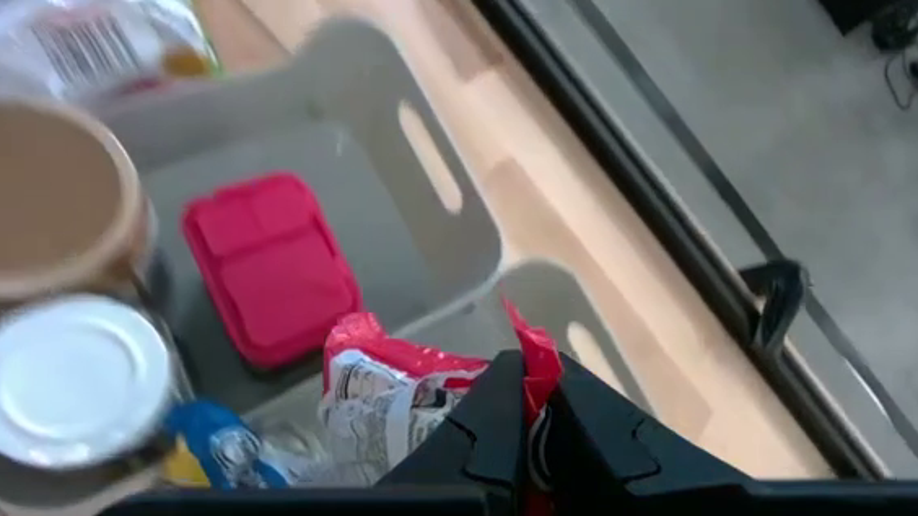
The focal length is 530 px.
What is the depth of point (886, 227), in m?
1.978
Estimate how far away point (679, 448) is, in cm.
6.5
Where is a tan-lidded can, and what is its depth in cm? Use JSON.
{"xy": [61, 205], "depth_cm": 14.4}
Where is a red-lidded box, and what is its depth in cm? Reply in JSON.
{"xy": [256, 230], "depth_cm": 19.1}
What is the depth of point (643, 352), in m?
0.347
